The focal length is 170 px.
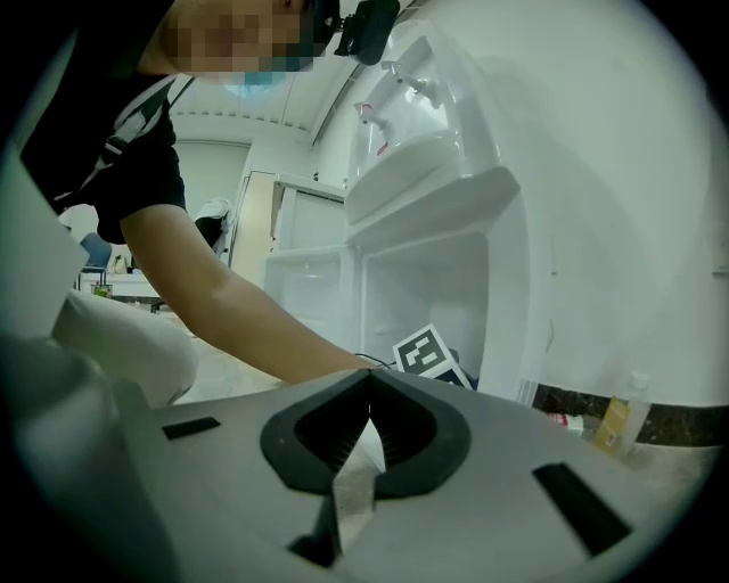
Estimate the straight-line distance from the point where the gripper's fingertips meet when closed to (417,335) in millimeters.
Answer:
130

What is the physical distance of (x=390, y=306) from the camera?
1.162ft

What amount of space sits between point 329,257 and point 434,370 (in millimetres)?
300

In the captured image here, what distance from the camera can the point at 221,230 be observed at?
64.27 inches

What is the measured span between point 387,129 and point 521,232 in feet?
1.009

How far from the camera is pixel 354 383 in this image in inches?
3.36

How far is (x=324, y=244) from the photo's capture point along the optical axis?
2.665 ft

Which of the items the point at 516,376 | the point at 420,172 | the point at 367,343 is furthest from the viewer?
the point at 367,343

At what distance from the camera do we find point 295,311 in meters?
0.433

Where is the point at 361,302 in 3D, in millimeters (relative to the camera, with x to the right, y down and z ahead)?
(-10, 28, 339)

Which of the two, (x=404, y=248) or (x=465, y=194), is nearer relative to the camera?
(x=465, y=194)

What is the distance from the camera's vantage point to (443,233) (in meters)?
0.185

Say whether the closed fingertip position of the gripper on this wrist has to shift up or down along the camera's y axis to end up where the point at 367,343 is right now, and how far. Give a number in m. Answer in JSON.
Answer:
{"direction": "down", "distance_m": 0.058}

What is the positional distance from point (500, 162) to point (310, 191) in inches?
32.73

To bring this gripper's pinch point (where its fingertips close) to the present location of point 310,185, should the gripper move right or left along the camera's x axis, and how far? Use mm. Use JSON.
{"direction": "left", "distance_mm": 254}

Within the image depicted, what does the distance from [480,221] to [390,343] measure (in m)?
0.287

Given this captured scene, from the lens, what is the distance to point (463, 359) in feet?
0.997

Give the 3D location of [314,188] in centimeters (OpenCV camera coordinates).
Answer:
(-24.1, -46.7, 72.3)

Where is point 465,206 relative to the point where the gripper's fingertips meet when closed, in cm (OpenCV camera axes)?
(9.8, -12.8, 3.1)

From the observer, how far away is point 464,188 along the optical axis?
121 millimetres

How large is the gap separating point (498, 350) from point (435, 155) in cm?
18.4

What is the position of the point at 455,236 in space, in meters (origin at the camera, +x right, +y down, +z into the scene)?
(0.097, -0.057, 0.173)

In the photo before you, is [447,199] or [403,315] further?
[403,315]

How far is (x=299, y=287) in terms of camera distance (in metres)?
0.431

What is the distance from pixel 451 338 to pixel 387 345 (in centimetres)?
13.5

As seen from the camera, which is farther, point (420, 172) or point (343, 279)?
point (343, 279)

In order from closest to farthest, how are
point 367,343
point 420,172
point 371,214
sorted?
point 420,172
point 371,214
point 367,343
